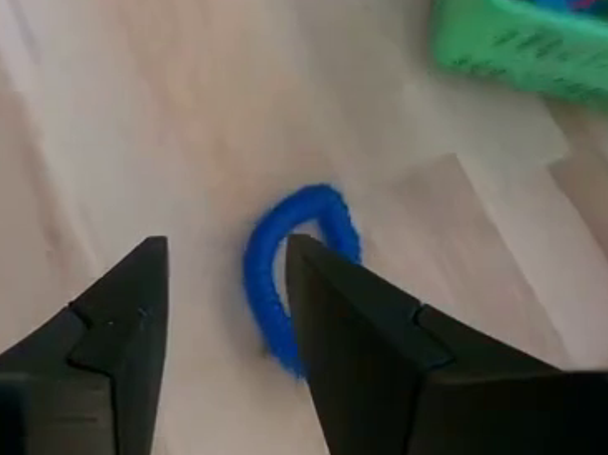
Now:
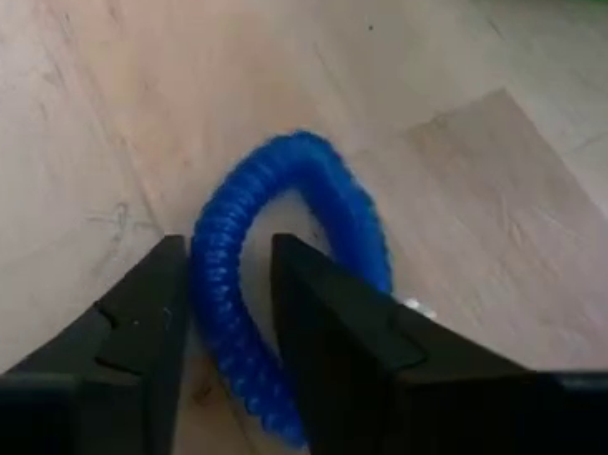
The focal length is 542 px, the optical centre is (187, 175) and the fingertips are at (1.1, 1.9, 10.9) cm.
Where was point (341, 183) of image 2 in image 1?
[344, 222]
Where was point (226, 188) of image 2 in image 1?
[265, 224]
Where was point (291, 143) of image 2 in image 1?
[313, 194]
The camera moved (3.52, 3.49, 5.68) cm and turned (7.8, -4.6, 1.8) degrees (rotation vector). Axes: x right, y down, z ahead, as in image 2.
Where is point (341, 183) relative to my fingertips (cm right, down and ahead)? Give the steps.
Match in image 1: (344, 222)
Lens distortion: small
With the camera's turn undone = (344, 222) rotated by (-7.8, 4.6, -1.8) degrees = (399, 294)
Shift in y = 294 - 183 = 111 px
Pixels from centre = 294 - 175 = 119 px
Depth = (focal length * move down - pixels from centre * move ahead) / shift = (542 * 3.49 - 119 * 5.68) / 111 = (1891.58 - 675.92) / 111 = 1215.66 / 111 = 11.0 cm
Right of the camera = (x - centre x) * depth / focal length = (341 - 187) * 11.0 / 542 = 3.1 cm
Down from the camera = (y - centre y) * depth / focal length = (183 - 175) * 11.0 / 542 = 0.2 cm
From the fingertips = (right, down, depth) - fingertips = (3.1, 0.2, 11.0) - (1.1, 1.9, 10.9) = (2.0, -1.7, 0.1) cm
Between the fingers? maybe
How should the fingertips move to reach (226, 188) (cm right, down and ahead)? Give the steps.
Match in image 1: (265, 224)
Lens distortion: small
With the camera's turn undone = (265, 224) rotated by (-7.8, 4.6, -1.8) degrees = (315, 298)
Shift in y = 298 - 188 = 110 px
Pixels from centre = 298 - 175 = 123 px
Depth = (focal length * move down - pixels from centre * move ahead) / shift = (542 * 3.49 - 123 * 5.68) / 110 = (1891.58 - 698.64) / 110 = 1192.94 / 110 = 10.8 cm
Right of the camera = (x - centre x) * depth / focal length = (226 - 187) * 10.8 / 542 = 0.8 cm
Down from the camera = (y - centre y) * depth / focal length = (188 - 175) * 10.8 / 542 = 0.3 cm
From the fingertips = (right, down, depth) - fingertips = (0.8, 0.3, 10.8) - (1.1, 1.9, 10.9) = (-0.3, -1.6, -0.1) cm
Between the fingers? maybe
